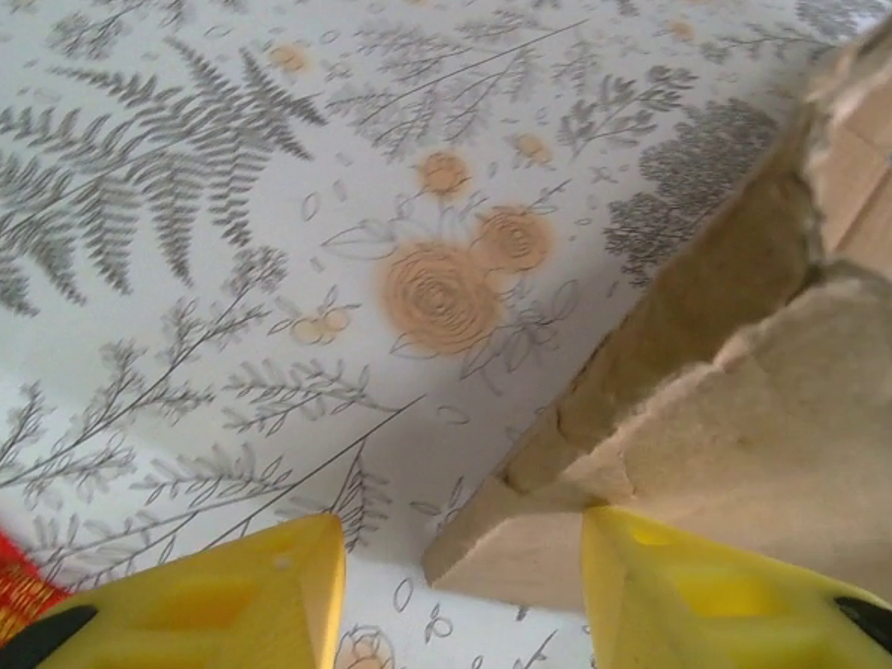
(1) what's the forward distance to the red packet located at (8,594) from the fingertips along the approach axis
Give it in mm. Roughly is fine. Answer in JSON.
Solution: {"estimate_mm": 22}
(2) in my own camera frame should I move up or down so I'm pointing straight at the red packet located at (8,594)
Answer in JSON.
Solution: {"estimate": "down"}
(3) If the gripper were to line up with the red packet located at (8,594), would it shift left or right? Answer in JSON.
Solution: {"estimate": "left"}
